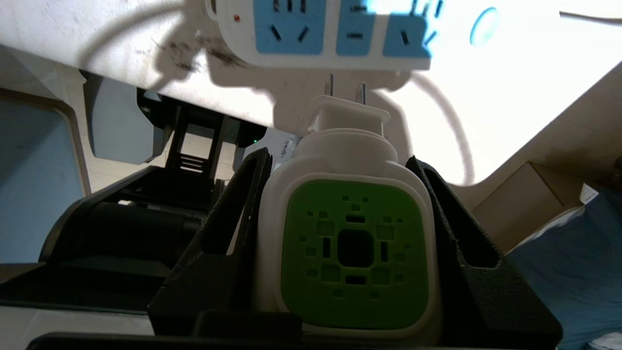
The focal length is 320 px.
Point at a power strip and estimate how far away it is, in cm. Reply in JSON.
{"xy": [351, 34], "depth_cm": 15.8}
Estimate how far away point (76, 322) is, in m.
0.263
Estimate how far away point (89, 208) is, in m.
0.364
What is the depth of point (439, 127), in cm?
24.2
